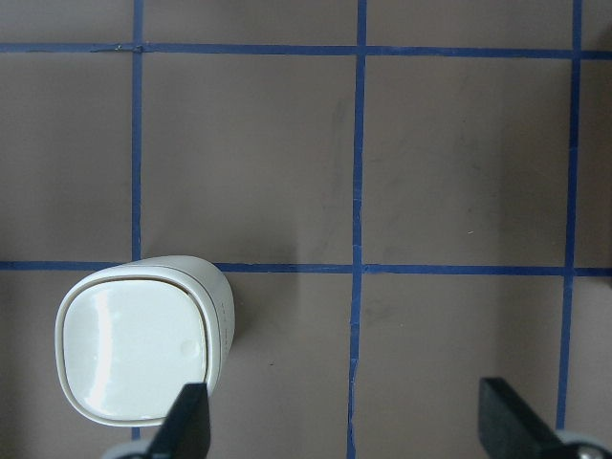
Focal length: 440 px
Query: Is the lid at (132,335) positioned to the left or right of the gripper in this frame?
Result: left
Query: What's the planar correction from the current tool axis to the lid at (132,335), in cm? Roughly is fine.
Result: 15 cm left, then 4 cm down
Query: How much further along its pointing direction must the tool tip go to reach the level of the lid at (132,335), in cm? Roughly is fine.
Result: 19 cm
